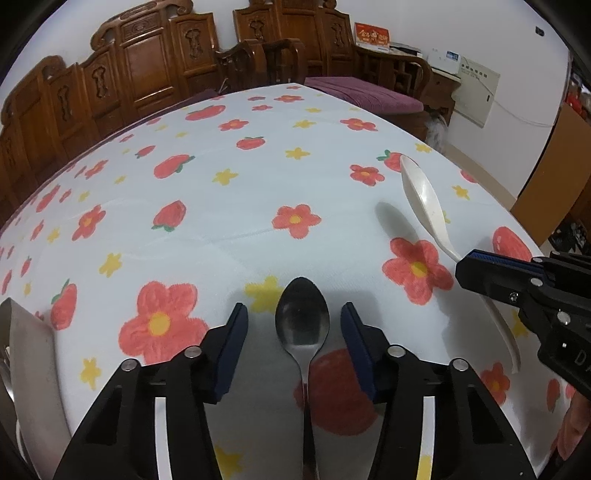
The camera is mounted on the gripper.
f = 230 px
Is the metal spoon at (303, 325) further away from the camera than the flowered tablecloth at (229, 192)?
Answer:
no
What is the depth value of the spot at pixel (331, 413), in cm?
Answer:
9.4 cm
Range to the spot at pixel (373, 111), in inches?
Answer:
26.1 in
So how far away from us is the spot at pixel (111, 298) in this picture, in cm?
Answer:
13.0 cm
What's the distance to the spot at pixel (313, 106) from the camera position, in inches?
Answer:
13.3 in
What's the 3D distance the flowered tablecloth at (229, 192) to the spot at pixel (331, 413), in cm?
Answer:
18.5 cm
